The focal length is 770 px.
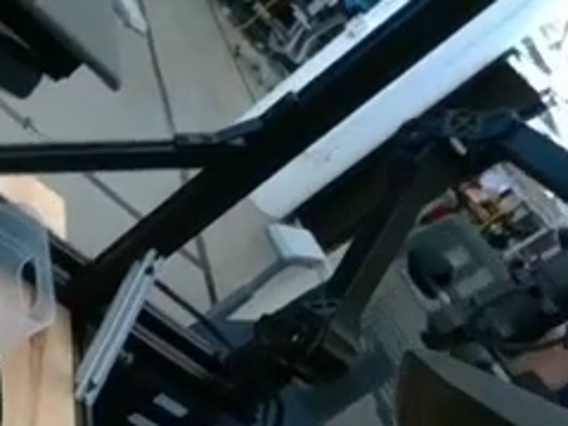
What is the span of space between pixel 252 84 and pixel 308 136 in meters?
4.464

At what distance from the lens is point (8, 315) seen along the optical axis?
51.3 centimetres

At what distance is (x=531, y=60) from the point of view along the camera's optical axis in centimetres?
462.9

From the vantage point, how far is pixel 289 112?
657mm

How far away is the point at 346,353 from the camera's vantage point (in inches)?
32.73

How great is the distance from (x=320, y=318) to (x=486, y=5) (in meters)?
0.347

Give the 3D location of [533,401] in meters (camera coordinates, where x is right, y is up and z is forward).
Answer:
(0.028, -0.022, 0.093)

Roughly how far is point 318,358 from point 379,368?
1209mm

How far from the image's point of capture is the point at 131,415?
815 mm

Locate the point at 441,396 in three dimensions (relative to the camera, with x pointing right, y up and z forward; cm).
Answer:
(1.9, -2.3, 9.8)

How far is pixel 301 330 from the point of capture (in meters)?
0.834

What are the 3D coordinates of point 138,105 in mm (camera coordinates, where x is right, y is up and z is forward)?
(-722, 531, 3753)

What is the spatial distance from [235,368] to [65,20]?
54.7 centimetres

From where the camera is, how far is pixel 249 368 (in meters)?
0.864

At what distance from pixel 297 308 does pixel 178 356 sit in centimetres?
13.9

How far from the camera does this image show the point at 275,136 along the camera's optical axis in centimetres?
66.5

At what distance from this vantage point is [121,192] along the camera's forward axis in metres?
3.197
